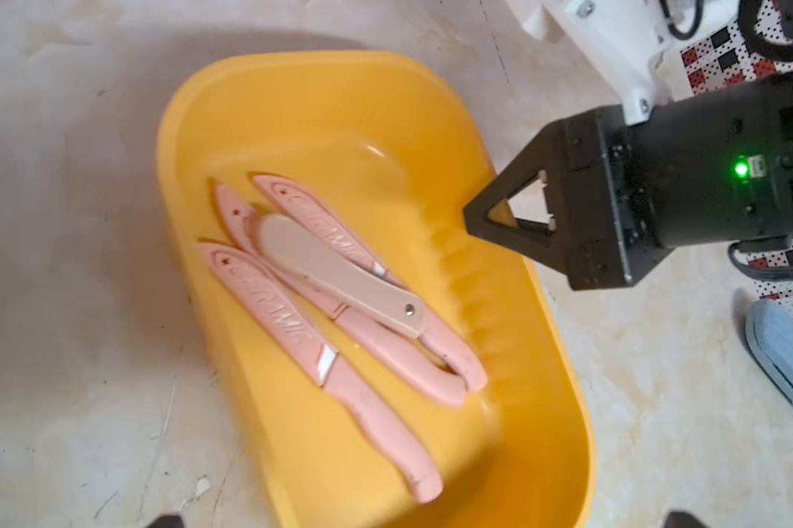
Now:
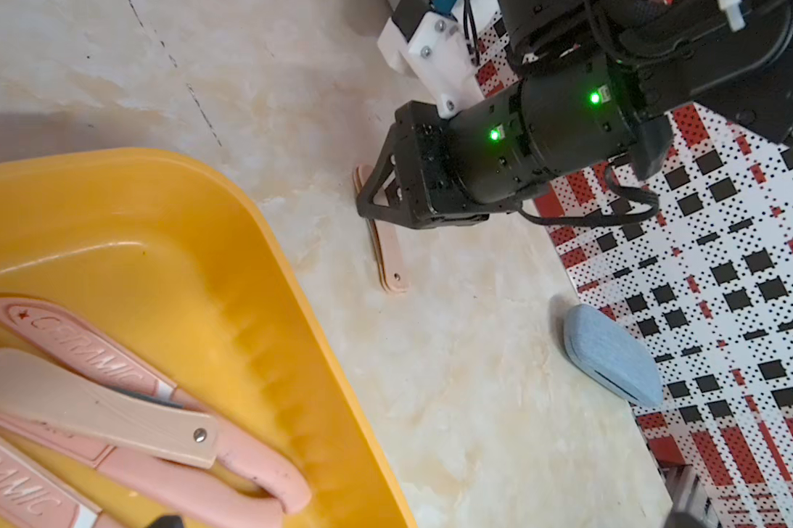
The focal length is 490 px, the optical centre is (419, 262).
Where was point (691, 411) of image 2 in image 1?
out of view
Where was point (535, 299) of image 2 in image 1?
[721, 285]
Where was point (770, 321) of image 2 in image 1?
out of view
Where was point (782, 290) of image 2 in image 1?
out of view
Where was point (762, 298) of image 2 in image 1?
out of view
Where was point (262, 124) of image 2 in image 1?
[534, 74]
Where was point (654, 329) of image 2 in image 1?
out of view
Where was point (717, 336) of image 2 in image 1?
out of view
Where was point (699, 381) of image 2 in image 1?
out of view
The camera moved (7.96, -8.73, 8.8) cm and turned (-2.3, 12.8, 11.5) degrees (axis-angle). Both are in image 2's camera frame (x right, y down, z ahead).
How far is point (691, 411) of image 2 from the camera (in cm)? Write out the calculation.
In image 1: out of view, so can't triangulate
Depth by eye ~ 58.5 cm
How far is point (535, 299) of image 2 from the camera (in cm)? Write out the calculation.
In image 1: (721, 285)
Lens distortion: small
Corrected for the turn = (721, 285) rotated by (2.3, -12.8, -11.5) degrees = (584, 220)
Disparity in y = 220 - 299 = -79 px
Pixels from centre = 220 - 262 = -42 px
Depth = (focal length * move down - pixels from centre * move ahead) / disparity = (490 * (-8.73) - (-42) * 8.8) / (-79) = (-4277.7 - (-369.6)) / (-79) = -3908.1 / (-79) = 49.5 cm
